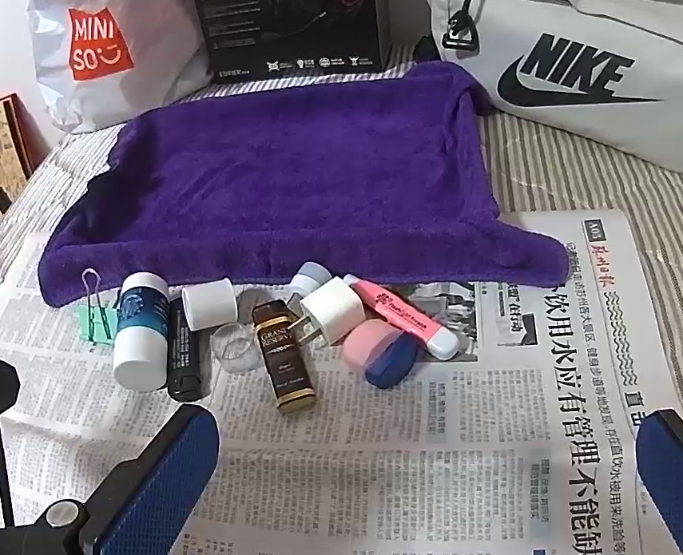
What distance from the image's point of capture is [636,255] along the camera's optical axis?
0.288 meters

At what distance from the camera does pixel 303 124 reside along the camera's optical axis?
0.458m

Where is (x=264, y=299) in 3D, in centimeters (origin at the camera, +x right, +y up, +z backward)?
(-5.3, -1.5, -33.3)

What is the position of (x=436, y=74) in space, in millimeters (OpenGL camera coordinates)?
(84, 190, -424)

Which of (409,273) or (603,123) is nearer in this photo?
(409,273)

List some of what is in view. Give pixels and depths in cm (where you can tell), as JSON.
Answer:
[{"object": "purple towel", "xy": [291, 174], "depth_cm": 41.3}, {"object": "dark amber glass vial", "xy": [283, 358]}]

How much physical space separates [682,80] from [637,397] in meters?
0.251

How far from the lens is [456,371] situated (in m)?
0.272

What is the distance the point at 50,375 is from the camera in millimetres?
320

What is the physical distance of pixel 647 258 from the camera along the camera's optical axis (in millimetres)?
295

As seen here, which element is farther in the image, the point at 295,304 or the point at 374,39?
the point at 374,39

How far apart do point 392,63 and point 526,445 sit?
461mm

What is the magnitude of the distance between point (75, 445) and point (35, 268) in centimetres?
20.7

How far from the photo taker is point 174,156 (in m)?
0.467

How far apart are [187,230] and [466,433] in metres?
0.269

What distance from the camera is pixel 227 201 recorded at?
403 mm

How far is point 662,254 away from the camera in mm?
295

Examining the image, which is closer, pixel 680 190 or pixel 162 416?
pixel 162 416
